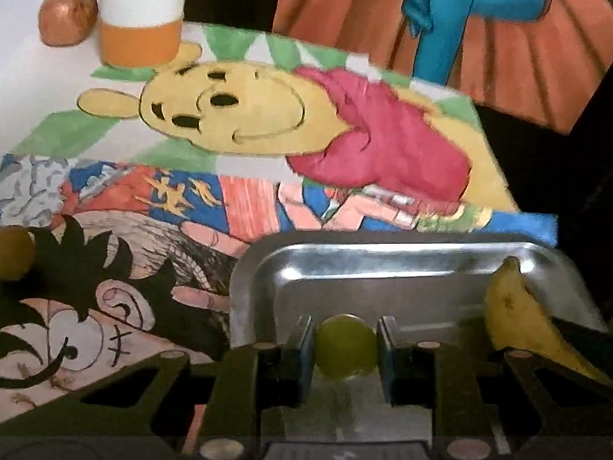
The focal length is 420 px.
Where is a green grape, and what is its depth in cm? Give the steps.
Position in the image: (346, 343)
Edge pixels: (343, 314), (347, 377)
Size in the image = √((347 - 343)² + (377 - 314)²) = 63 px
Actual size ≈ 2.3 cm
Depth = focal length · actual size / size in the image = 420 · 2.3 / 63 = 15.3 cm
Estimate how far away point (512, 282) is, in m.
0.203
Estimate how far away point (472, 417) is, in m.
0.070
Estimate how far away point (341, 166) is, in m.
0.289
